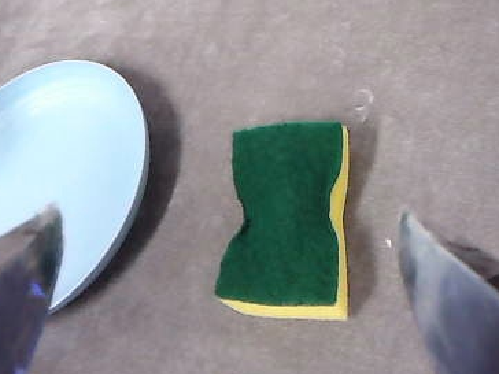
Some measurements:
**Question:** how should u move the fingers to reach the sponge at (283, 265) (side, height, depth)
(in m)
**Answer:** The sponge at (283, 265) is 0.03 meters right, 0.12 meters down and 0.15 meters forward.

**Question:** Measured only along the gripper's pointing direction, how far away from the fingertips is the plate at (58, 136)? (in m)
**Answer:** Around 0.32 meters forward.

**Question:** Sideways adjustment for the plate at (58, 136)? (in m)
**Answer:** About 0.13 meters left.

